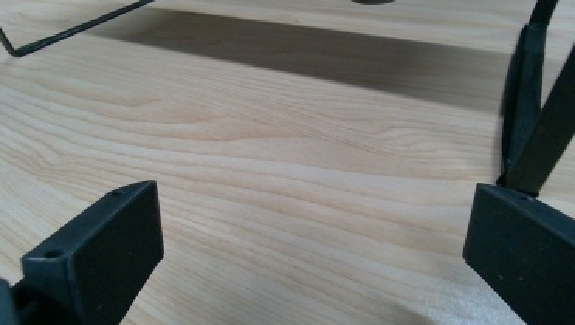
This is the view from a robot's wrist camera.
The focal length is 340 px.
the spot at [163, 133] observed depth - 6.0 inches.
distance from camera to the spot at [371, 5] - 10.3 inches.
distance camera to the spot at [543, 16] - 7.8 inches.
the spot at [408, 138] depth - 5.5 inches.
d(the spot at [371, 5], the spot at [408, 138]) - 6.6 inches.
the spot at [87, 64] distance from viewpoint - 8.5 inches.
